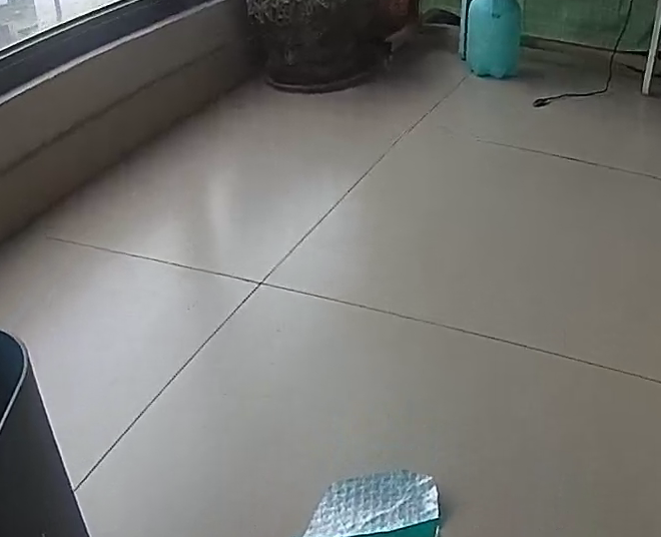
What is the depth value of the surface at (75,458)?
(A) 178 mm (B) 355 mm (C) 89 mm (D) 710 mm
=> D
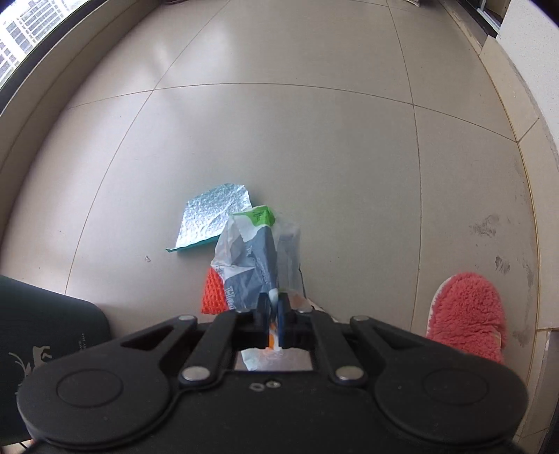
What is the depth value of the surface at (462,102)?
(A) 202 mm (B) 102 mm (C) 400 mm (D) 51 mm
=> C
